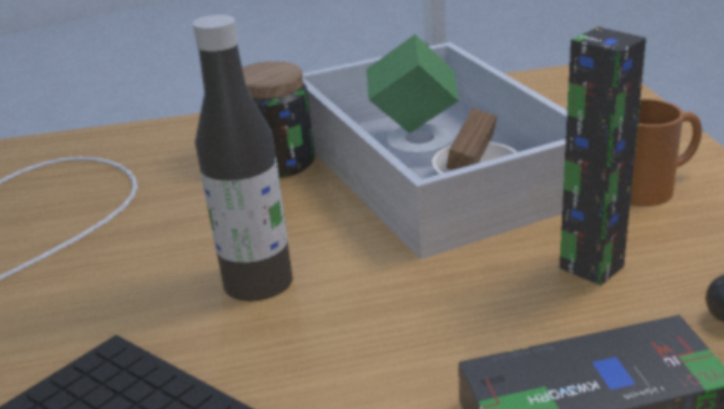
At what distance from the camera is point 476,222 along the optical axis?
79.7 cm

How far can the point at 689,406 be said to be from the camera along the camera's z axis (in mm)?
559

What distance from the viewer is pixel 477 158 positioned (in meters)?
0.89

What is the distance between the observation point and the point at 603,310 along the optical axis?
700 mm

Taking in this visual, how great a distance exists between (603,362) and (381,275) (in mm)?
240

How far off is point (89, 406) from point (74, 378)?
3.3 centimetres

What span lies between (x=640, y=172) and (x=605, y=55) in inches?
8.58

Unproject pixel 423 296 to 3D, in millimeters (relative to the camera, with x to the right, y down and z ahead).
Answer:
(52, 77, 739)

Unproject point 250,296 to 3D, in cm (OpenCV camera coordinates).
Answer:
(-9.3, 7.7, 75.0)

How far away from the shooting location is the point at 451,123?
103.0cm

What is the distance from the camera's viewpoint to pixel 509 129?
0.96 metres

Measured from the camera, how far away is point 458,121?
1032 millimetres

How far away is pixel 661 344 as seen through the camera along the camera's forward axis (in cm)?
59.9

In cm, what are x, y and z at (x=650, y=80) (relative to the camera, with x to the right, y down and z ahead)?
(94.0, -40.7, 281.3)

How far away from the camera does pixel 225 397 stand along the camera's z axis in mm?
628
